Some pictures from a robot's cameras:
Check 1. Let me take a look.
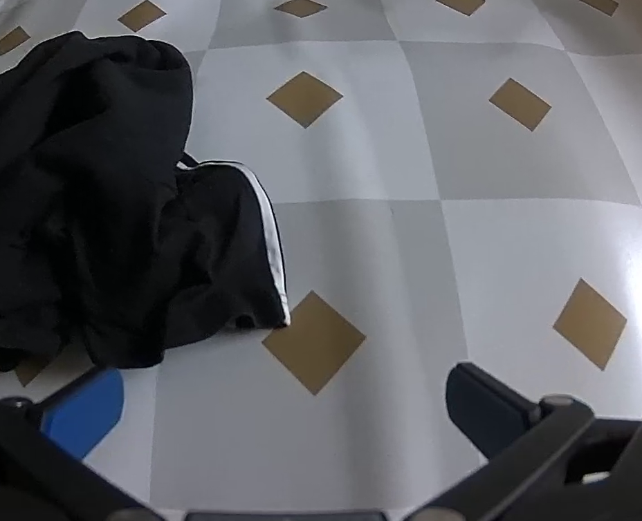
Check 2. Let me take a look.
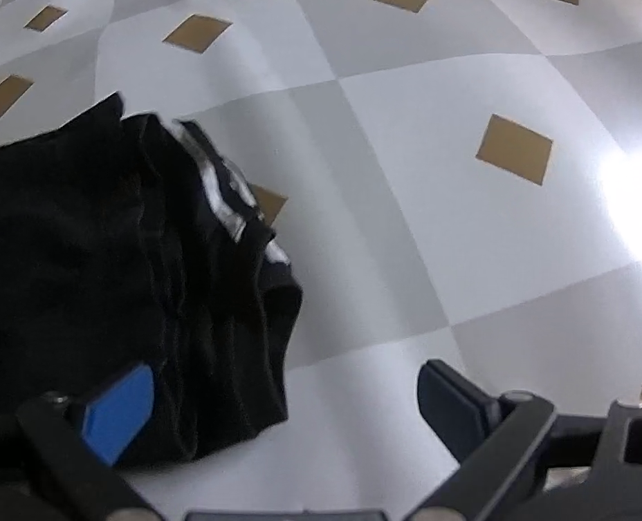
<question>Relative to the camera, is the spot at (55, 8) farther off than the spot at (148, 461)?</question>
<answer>Yes.</answer>
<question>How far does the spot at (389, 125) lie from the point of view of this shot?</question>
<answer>30.8 centimeters.</answer>
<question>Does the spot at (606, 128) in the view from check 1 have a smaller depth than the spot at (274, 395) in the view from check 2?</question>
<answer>No.</answer>
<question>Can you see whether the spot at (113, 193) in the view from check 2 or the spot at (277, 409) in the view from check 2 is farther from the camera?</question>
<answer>The spot at (113, 193) in the view from check 2.</answer>
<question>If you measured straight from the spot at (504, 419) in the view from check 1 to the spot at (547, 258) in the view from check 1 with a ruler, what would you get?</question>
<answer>23.3 centimeters.</answer>
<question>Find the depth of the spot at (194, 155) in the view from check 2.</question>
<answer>26.8 centimeters.</answer>
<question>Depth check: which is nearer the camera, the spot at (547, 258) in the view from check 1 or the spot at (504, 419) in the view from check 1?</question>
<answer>The spot at (504, 419) in the view from check 1.</answer>
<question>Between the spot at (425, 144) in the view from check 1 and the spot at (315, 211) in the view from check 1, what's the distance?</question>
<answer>9.7 centimeters.</answer>
